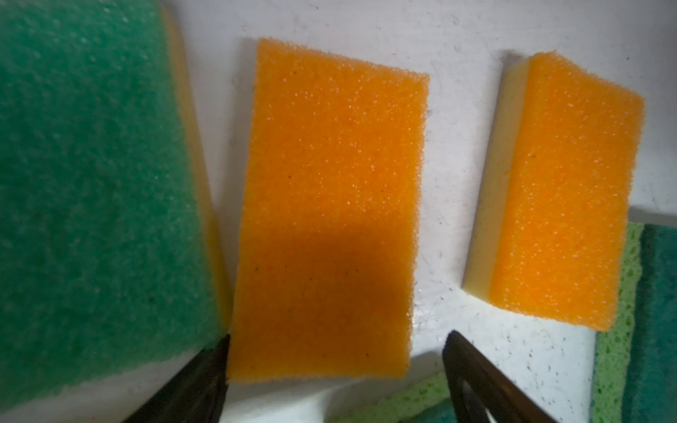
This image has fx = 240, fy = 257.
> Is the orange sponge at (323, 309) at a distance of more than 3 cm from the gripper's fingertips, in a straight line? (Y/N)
N
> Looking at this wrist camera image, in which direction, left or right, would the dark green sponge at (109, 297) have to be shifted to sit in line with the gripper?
right
